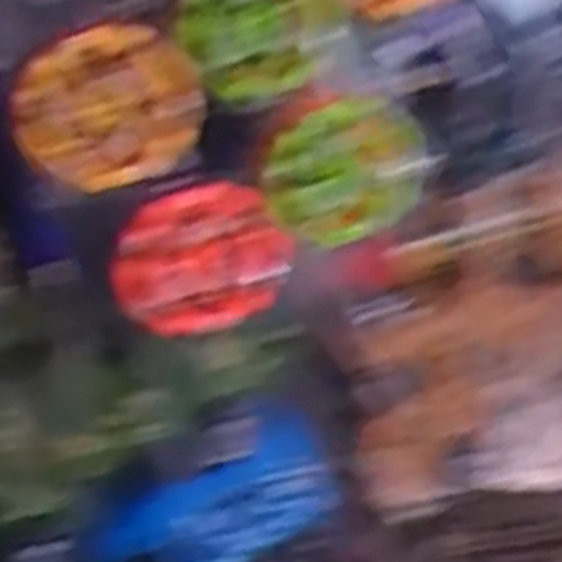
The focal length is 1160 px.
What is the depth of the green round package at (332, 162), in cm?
35.4
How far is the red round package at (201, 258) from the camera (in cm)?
34.0
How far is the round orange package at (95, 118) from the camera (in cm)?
31.7
